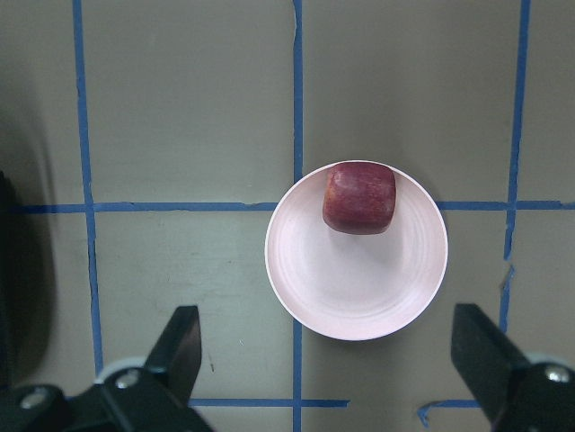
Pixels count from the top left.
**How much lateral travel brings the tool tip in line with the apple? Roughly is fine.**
Maybe 4 cm right.

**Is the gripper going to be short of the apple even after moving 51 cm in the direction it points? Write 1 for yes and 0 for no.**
0

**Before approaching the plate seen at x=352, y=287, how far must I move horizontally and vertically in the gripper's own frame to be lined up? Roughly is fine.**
The gripper should go 5 cm right and 11 cm down.

